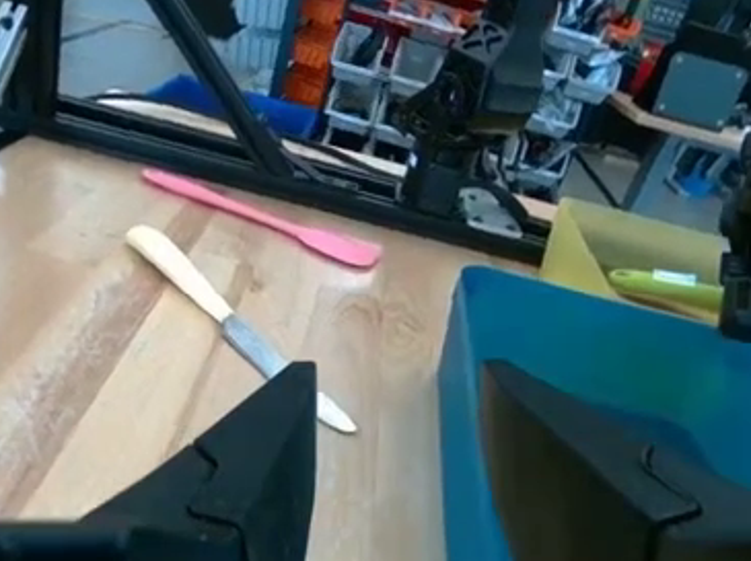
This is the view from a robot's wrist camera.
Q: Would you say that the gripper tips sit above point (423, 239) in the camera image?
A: No.
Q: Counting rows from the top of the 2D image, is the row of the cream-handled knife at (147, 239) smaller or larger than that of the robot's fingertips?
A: Smaller.
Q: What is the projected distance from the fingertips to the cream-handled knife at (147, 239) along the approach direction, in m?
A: 0.330 m.
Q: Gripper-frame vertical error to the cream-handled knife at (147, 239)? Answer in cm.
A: Down 7.9 cm.
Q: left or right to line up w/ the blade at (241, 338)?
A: Left.
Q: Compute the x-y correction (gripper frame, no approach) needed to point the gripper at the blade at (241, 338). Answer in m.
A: Left 0.062 m, down 0.114 m.
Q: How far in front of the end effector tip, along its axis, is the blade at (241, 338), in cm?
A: 25.2 cm.
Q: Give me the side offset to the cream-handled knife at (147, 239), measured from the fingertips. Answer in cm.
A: Left 13.4 cm.
